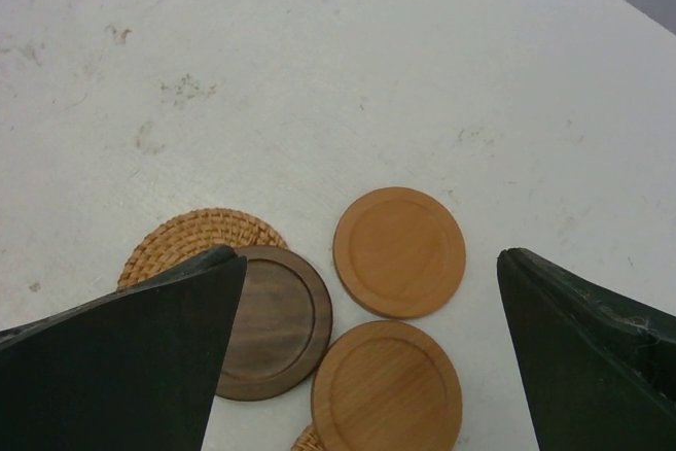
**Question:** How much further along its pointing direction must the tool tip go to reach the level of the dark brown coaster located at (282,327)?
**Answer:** Approx. 0.031 meters.

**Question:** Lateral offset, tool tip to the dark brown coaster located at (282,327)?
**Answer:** About 0.053 meters left.

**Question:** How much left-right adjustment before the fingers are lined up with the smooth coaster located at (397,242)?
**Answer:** 0.017 meters right or so.

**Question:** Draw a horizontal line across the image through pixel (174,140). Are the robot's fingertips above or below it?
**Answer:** The robot's fingertips appear below pixel (174,140) in the image.

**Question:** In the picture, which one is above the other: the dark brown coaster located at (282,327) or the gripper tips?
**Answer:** The gripper tips appear above the dark brown coaster located at (282,327) in the picture.

